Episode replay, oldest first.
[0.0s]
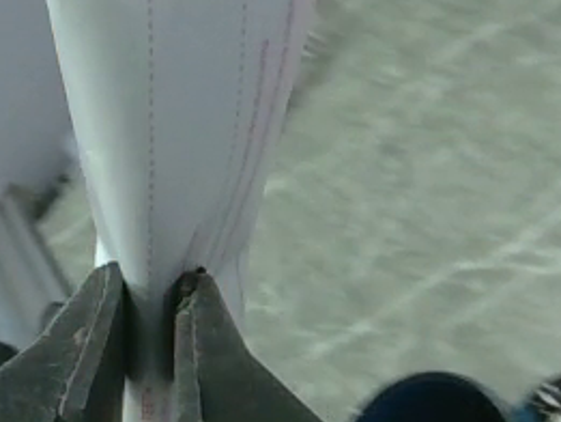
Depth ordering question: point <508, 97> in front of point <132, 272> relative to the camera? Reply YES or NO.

NO

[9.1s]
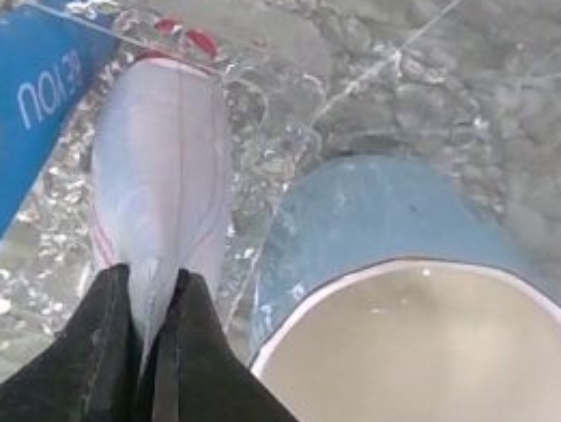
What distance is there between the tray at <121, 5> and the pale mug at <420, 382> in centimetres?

14.0cm

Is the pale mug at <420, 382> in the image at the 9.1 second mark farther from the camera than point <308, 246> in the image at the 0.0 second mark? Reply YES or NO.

NO

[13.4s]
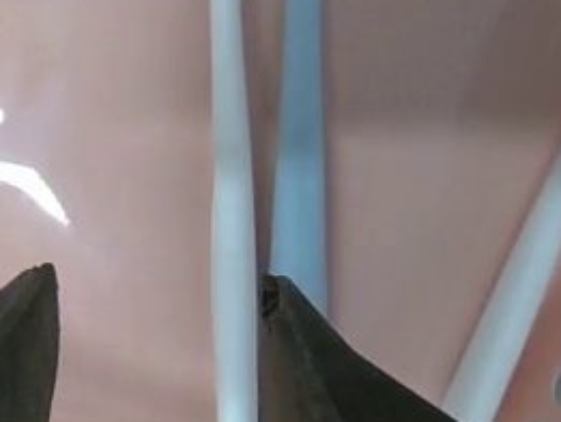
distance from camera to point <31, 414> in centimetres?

12.1cm

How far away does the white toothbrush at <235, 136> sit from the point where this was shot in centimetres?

18.9cm

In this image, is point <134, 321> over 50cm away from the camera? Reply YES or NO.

NO

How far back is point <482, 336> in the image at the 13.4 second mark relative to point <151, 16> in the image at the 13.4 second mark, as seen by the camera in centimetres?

3.0cm

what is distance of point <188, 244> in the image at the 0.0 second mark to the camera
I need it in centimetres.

14.0cm

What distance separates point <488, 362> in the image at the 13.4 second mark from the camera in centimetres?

21.0cm

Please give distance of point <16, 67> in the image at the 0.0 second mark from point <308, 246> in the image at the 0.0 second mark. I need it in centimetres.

32.9cm

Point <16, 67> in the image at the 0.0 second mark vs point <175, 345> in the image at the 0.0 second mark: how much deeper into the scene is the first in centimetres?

67.1cm

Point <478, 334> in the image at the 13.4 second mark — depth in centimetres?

21.3cm

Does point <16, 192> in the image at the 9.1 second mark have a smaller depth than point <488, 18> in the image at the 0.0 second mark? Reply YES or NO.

YES

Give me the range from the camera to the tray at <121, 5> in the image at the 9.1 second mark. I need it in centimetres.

24.9cm

